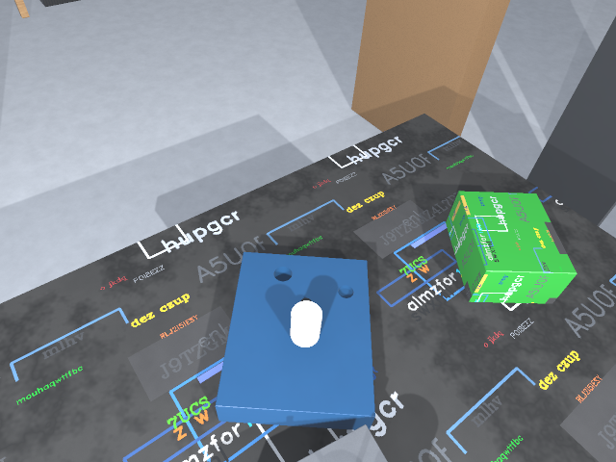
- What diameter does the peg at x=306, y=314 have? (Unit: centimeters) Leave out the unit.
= 3.0
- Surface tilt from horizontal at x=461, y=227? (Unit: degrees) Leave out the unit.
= 90
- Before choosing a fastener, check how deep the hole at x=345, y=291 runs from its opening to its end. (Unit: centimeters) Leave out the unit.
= 0.6
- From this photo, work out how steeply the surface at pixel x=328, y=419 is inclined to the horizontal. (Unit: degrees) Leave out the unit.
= 90
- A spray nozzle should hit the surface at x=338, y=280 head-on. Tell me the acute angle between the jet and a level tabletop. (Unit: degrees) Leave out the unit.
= 89
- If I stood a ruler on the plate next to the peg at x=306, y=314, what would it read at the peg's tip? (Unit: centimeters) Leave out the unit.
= 3.8
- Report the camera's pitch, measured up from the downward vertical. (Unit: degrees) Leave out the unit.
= 42
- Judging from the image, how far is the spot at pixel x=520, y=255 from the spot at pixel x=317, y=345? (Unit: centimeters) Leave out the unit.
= 25.6
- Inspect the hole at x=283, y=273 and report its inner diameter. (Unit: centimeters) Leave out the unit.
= 2.1
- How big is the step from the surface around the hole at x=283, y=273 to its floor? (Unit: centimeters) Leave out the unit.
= 1.5
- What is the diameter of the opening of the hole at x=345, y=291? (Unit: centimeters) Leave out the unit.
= 1.7
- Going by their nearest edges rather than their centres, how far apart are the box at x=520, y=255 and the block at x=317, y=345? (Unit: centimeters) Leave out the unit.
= 12.6
